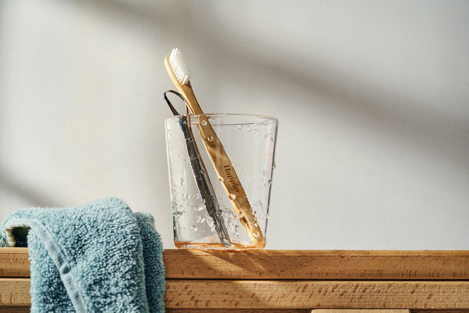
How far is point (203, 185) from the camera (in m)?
0.979
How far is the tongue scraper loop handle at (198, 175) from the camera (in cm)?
97.5
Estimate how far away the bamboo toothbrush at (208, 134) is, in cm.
97.5
